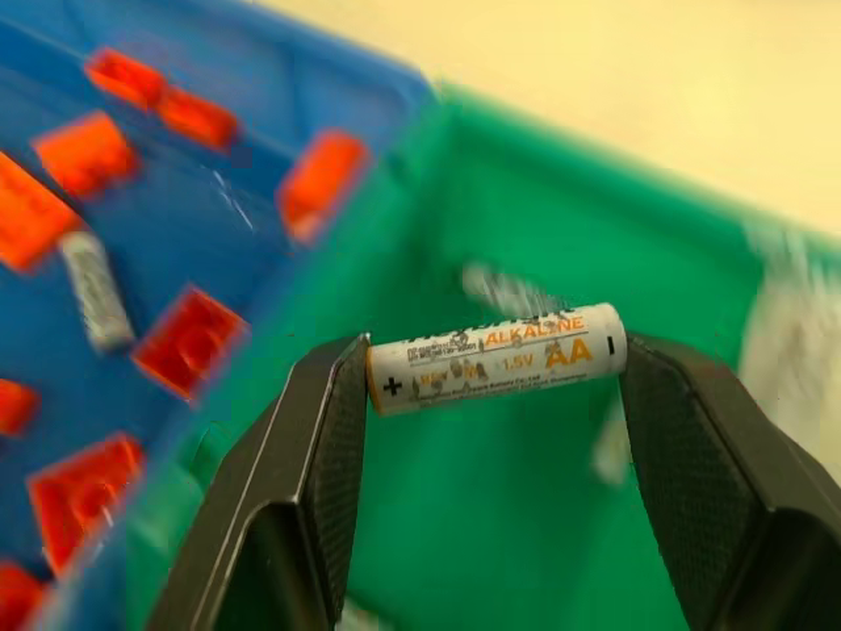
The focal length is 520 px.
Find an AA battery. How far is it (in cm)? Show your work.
Location: (496, 359)
Edges: (368, 383), (626, 335)
Span in pixels = √((626 - 368)² + (383 - 335)²) = 262 px
True span ≈ 4.8 cm
Distance from the camera = focal length · true span / span in pixels = 520 · 4.8 / 262 = 9.5 cm
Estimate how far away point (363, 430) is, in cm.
9.3
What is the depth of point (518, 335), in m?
0.09
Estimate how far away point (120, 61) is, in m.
0.21
